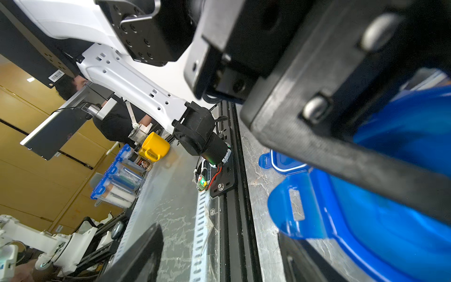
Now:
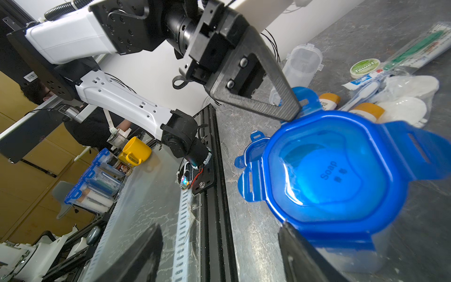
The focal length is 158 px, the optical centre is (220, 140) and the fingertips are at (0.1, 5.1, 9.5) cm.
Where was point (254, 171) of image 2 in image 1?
[304, 193]
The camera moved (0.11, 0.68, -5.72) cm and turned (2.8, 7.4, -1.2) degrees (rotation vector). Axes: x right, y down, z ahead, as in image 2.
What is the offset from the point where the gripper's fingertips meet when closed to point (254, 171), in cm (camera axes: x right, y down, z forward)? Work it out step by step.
Match in image 1: (304, 193)
Lens distortion: small
Without the rotation = (304, 193) rotated by (-2.8, -7.4, 1.2) degrees = (279, 200)
Disparity in y = 200 - 171 = 29 px
Pixels from centre = 200 - 140 = 60 px
Depth = (focal length × move down - pixels from centre × move ahead) / disparity = (158 × 0.68 - 60 × (-5.72)) / 29 = (107.44 - (-343.2)) / 29 = 450.64 / 29 = 15.5 cm
Right of the camera = (x - centre x) × depth / focal length = (254 - 220) × 15.5 / 158 = 3.3 cm
Down from the camera = (y - centre y) × depth / focal length = (171 - 140) × 15.5 / 158 = 3.0 cm
Offset = (right, down, depth) - fingertips = (3.3, 3.0, 15.5) - (0.1, 5.1, 9.5) = (3.2, -2.1, 6.0) cm
Between the fingers? no
